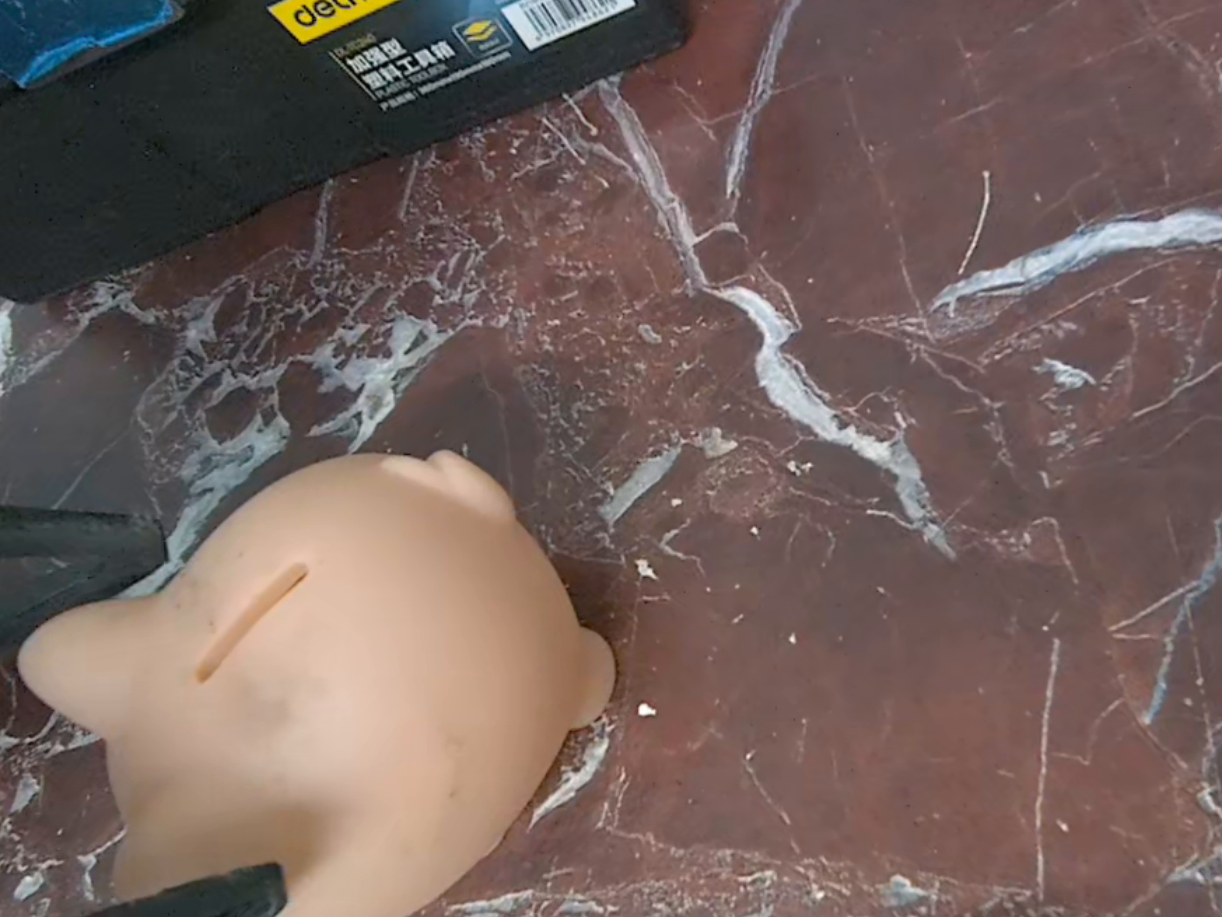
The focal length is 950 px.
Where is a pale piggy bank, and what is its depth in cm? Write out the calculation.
Location: (342, 692)
Endpoints: (217, 529), (440, 894)
Apparent size = sqrt((440 - 217)^2 + (894 - 529)^2) = 428 px
Real size ≈ 9.8 cm
Depth = focal length * real size / apparent size = 950 * 9.8 / 428 = 21.8 cm
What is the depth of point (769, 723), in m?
0.271
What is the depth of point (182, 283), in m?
0.405
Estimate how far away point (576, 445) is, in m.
0.319
